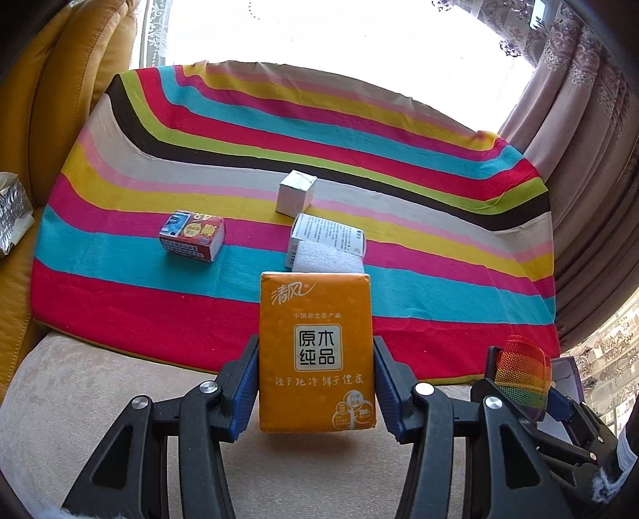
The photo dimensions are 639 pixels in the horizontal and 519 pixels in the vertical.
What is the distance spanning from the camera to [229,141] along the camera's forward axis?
0.363 metres

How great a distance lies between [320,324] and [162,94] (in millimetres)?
510

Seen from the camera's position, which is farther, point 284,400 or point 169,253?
point 169,253

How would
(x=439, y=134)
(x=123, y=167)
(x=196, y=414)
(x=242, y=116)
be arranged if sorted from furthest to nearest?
(x=439, y=134), (x=242, y=116), (x=123, y=167), (x=196, y=414)

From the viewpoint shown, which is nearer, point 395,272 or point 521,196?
point 395,272

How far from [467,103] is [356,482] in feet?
2.577

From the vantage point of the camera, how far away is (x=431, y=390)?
72 mm

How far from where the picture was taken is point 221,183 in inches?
11.59

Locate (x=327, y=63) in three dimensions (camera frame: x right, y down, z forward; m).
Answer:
(0.025, -0.497, 0.423)

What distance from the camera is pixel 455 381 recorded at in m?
0.191

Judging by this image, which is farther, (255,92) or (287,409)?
(255,92)

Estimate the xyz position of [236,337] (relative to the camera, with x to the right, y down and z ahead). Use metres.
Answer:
(-0.062, 0.049, 0.178)

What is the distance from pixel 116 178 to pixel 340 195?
328mm

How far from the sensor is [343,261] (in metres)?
0.192

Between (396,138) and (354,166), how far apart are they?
0.559 ft

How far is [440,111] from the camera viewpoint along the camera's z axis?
0.485 meters

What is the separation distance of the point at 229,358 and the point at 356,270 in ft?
0.389

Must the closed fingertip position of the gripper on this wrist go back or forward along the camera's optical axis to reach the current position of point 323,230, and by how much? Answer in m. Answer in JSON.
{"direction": "forward", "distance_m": 0.085}

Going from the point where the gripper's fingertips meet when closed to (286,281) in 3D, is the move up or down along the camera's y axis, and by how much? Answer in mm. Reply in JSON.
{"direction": "up", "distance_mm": 31}

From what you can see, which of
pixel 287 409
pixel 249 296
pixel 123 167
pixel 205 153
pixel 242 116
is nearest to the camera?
pixel 287 409

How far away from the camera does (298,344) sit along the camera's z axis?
0.096 m

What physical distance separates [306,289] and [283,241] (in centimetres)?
15.4

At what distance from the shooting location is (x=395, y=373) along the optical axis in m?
0.085

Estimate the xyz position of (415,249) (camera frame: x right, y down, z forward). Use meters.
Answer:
(0.127, -0.030, 0.295)

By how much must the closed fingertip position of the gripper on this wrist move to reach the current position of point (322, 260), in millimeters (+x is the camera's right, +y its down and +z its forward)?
(4, -44, 57)

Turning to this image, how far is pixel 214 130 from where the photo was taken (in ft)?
1.188

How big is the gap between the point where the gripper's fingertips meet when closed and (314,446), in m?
0.079
